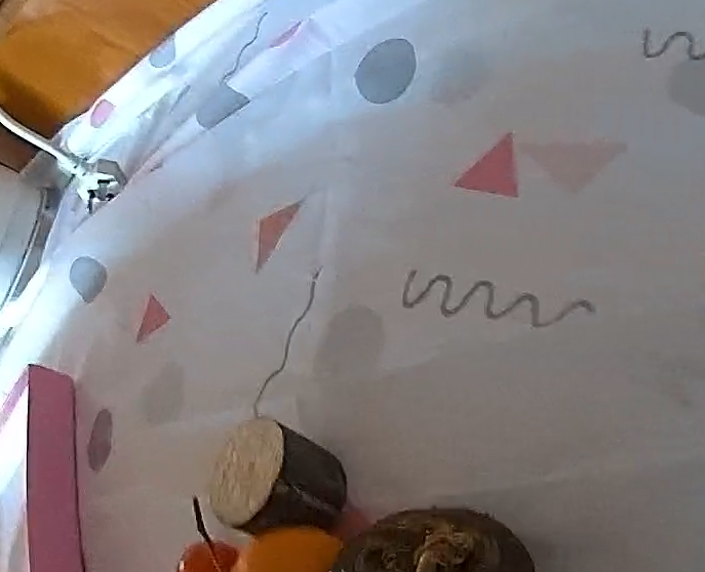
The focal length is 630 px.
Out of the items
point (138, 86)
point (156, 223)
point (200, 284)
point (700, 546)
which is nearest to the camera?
point (700, 546)

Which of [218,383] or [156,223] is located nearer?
[218,383]

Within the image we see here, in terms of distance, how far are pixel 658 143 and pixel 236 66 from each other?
0.272 m

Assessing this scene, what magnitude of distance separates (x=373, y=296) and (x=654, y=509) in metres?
0.117

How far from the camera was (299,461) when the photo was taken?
0.173 m

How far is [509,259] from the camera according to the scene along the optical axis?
18.2cm

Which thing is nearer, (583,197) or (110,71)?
(583,197)

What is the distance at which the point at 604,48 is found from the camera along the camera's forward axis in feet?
0.650

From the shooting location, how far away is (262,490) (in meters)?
0.167

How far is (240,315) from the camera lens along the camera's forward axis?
25.6 centimetres

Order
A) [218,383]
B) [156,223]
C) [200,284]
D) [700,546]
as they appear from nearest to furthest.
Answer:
[700,546], [218,383], [200,284], [156,223]

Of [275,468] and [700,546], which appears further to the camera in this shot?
[275,468]

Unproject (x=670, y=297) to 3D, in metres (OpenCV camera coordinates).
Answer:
(0.078, 0.001, 0.143)

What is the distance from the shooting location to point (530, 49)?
21.9 cm

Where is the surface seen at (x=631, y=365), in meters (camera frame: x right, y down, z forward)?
(0.067, 0.018, 0.142)

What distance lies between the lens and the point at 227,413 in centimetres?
23.4

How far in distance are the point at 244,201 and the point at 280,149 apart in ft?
0.094

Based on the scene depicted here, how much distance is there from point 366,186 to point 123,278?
6.78 inches

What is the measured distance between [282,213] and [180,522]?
131 millimetres

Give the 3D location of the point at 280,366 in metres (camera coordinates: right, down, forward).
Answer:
(-0.026, 0.028, 0.226)

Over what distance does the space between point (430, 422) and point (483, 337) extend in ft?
0.093

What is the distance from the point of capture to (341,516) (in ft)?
0.582

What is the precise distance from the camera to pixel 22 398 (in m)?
0.336
